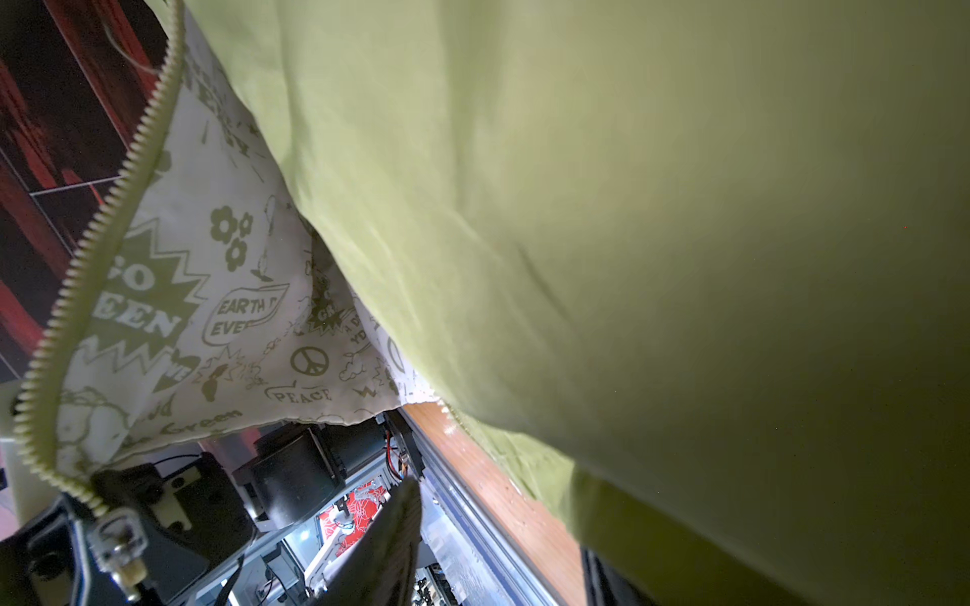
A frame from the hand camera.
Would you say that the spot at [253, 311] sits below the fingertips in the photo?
No.

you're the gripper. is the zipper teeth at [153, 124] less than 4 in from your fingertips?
No.

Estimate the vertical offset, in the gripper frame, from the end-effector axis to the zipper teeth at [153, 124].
3.4 in up.

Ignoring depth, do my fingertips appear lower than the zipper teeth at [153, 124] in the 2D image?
Yes.

